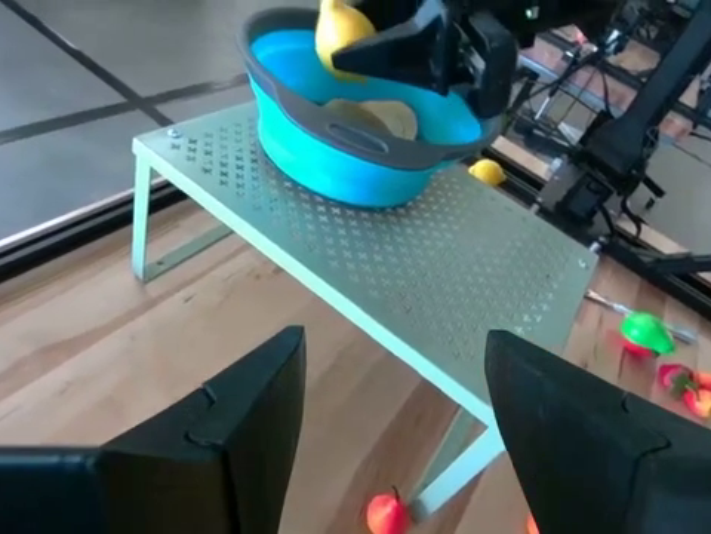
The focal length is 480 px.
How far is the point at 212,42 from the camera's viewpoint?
2.726 meters

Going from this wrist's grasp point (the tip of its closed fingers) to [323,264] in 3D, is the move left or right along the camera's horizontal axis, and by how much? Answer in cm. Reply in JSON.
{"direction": "left", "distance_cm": 2.9}

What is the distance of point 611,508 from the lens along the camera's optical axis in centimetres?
6.2

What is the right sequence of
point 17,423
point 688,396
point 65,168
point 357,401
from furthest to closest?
point 65,168 > point 688,396 > point 357,401 > point 17,423

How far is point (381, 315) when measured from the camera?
0.290 metres

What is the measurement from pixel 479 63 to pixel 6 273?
397 millimetres

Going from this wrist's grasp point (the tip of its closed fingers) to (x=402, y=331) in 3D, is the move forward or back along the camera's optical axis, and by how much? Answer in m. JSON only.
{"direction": "forward", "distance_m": 0.178}

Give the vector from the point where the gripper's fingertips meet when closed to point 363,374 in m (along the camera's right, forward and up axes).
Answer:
(-0.001, 0.336, -0.080)

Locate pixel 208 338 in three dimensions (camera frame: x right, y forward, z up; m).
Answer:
(-0.129, 0.417, -0.063)

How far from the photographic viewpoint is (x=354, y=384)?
1.423ft

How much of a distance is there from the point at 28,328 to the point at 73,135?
175.0 centimetres

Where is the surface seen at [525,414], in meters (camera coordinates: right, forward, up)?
(0.030, 0.085, -0.026)

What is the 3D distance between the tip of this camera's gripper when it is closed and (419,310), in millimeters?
198

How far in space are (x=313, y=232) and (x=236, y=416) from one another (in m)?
0.263

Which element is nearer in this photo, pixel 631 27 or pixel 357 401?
pixel 357 401

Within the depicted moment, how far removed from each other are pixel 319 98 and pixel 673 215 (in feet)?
9.798

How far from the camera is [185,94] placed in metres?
2.269

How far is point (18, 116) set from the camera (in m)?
1.786

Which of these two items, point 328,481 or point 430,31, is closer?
point 430,31

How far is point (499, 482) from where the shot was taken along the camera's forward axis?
0.412 meters

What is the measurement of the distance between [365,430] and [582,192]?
531 mm

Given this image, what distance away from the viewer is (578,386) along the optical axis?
75 mm

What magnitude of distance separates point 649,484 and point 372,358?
41.1cm

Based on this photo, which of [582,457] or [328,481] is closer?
[582,457]

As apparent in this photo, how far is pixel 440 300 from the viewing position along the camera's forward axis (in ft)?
1.042

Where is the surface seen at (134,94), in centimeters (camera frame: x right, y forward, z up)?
(-98.9, 212.5, 77.1)

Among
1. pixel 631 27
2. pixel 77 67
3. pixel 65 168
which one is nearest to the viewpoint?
pixel 631 27
